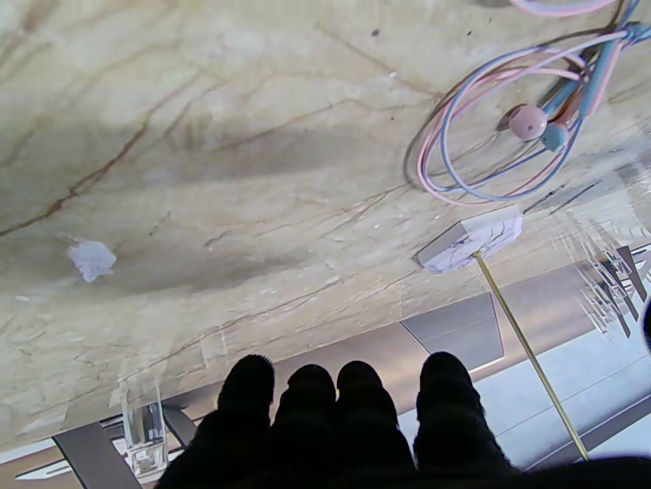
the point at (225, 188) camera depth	6.0 inches
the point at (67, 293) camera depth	7.3 inches
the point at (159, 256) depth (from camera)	7.2 inches
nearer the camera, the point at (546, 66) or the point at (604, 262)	The point at (546, 66)
